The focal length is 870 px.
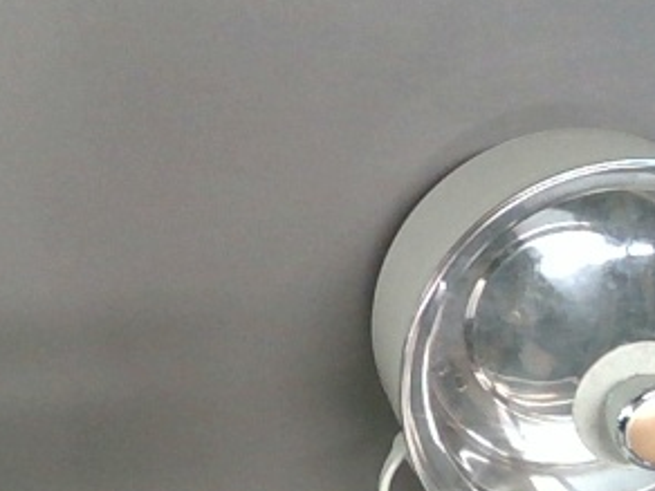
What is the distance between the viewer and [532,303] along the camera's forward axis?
0.57 metres

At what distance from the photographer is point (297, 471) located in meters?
0.62

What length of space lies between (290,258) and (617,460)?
240 millimetres

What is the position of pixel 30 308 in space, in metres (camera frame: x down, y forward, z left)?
(0.043, 0.578, 0.204)

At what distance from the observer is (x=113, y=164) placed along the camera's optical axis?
1.843 ft

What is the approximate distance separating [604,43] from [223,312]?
0.985 ft

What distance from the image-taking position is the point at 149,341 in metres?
0.59

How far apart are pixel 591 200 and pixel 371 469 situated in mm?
239

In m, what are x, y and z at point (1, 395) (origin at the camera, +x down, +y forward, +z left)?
(0.106, 0.589, 0.230)

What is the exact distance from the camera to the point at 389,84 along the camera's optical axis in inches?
22.27

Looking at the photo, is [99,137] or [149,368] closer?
[99,137]

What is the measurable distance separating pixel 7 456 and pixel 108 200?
0.665 feet

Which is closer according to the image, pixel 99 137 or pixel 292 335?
pixel 99 137

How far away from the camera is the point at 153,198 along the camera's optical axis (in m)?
0.57

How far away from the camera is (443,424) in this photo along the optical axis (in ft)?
1.73

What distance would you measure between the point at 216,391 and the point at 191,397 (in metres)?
0.02

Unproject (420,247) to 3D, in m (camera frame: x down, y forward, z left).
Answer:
(0.002, 0.520, -0.054)

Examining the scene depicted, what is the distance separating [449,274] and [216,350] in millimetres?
196

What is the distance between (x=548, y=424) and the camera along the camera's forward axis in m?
0.58

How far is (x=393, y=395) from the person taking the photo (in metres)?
0.53
